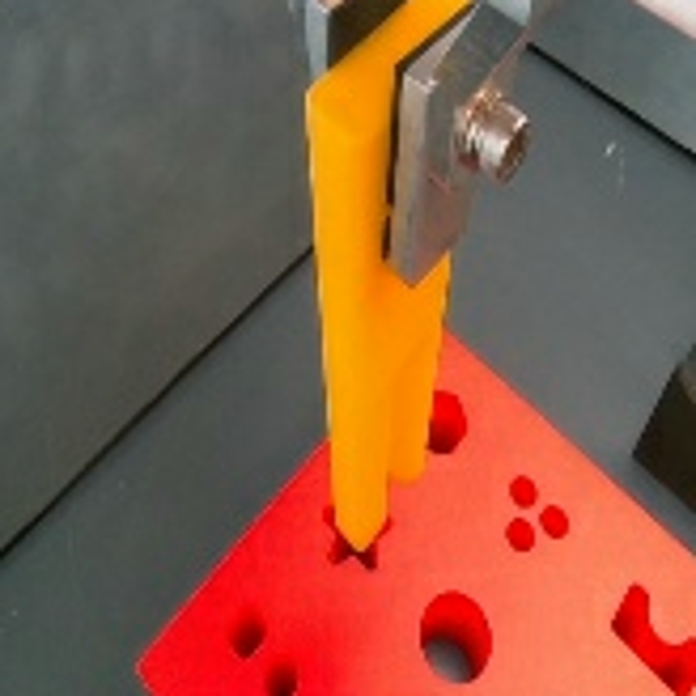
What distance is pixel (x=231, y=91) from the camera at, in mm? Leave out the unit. 469
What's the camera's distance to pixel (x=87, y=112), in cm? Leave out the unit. 41.6
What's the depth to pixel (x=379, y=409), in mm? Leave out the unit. 186
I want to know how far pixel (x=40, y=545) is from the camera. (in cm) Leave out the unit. 40.7
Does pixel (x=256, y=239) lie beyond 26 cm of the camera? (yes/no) Yes
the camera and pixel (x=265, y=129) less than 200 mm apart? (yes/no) No
